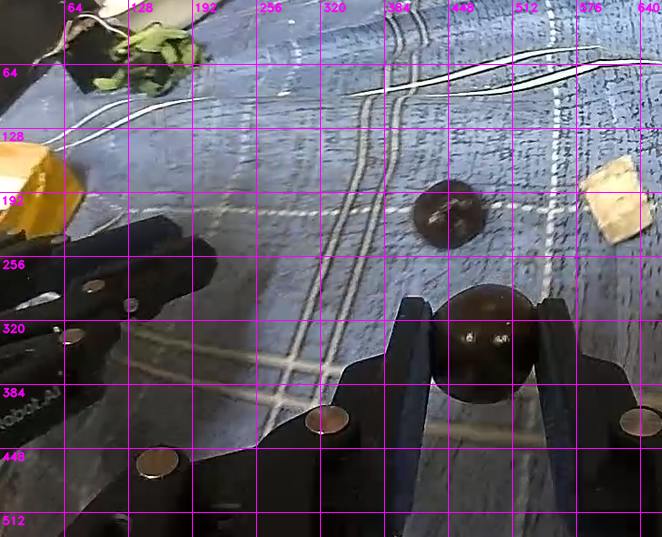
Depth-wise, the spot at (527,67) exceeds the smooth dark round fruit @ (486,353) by twelve centimetres.
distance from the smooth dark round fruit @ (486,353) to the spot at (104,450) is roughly eighteen centimetres
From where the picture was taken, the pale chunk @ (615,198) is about fifteen centimetres away.
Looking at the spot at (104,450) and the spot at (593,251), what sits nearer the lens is the spot at (593,251).
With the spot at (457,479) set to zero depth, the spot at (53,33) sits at one hundred three centimetres.
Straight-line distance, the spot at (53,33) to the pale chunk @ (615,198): one hundred forty centimetres.
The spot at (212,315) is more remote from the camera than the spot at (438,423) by seven centimetres.
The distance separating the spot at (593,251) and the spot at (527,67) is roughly ten centimetres.
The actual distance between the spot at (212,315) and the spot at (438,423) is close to eleven centimetres.
